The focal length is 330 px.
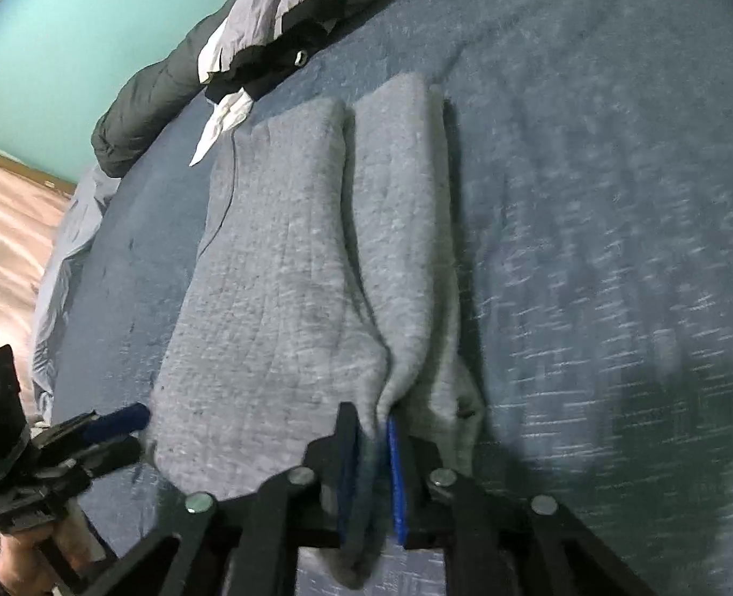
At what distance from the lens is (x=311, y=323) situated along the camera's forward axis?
158mm

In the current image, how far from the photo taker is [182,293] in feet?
1.087

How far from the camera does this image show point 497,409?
12.7 centimetres

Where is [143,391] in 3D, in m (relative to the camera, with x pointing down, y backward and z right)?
(0.105, -0.324, -0.270)

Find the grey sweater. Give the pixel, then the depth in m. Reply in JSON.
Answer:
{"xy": [286, 282], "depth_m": 0.178}

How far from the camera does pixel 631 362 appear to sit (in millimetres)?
99

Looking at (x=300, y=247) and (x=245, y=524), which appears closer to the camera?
(x=245, y=524)

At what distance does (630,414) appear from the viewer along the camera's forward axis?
9.3 cm

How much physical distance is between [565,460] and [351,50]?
47.7 cm

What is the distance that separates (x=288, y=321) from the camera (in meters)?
0.165

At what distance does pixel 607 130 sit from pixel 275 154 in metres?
0.232

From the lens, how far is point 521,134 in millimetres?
169

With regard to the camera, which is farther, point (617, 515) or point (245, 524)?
point (617, 515)

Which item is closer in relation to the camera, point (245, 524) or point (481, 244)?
point (245, 524)

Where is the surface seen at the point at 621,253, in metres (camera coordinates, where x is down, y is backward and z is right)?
(-0.024, -0.117, 0.114)

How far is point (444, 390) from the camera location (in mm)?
130

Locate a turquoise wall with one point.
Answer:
(77, 15)

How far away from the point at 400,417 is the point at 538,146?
0.544ft
